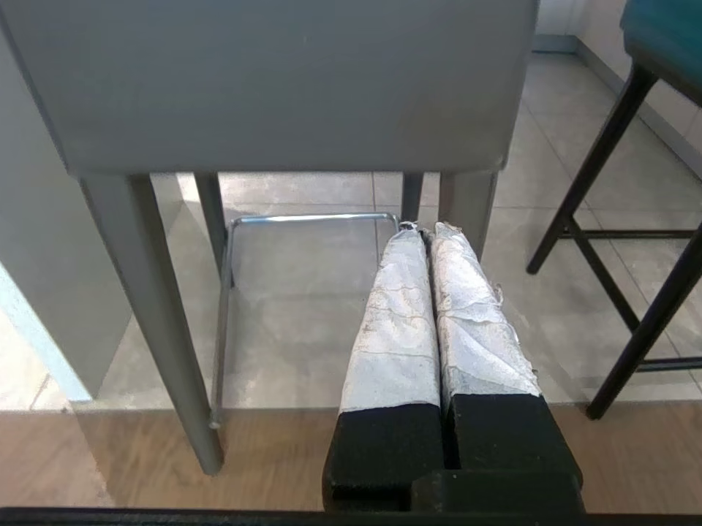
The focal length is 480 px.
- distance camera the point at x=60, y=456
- 0.79 meters
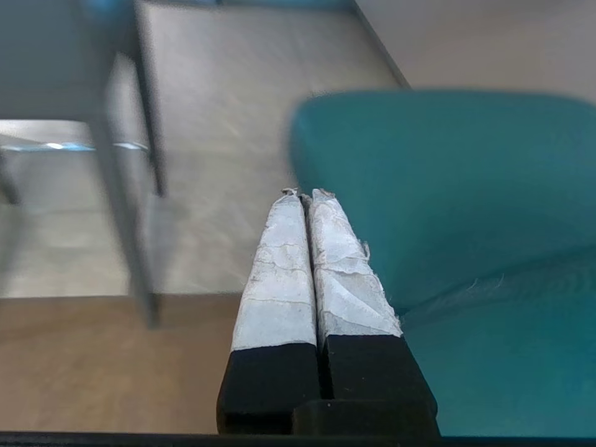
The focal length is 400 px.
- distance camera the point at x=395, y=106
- 0.46 meters
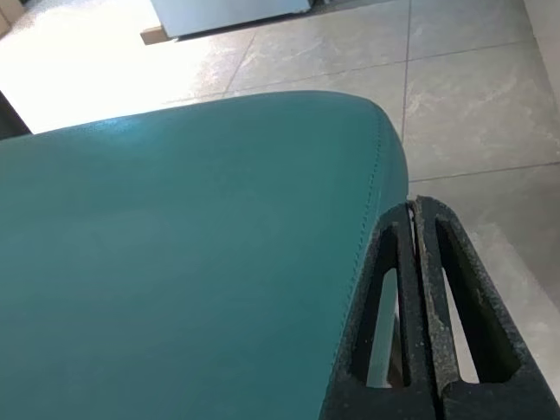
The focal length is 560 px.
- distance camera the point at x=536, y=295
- 0.90 meters
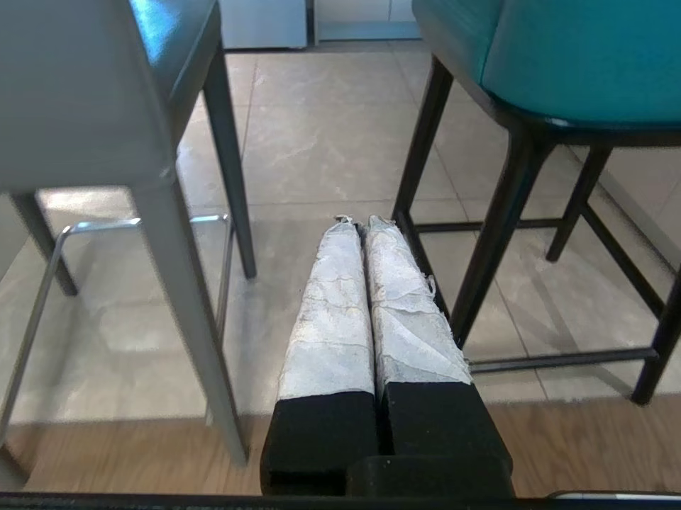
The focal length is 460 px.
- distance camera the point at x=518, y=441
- 0.79 meters
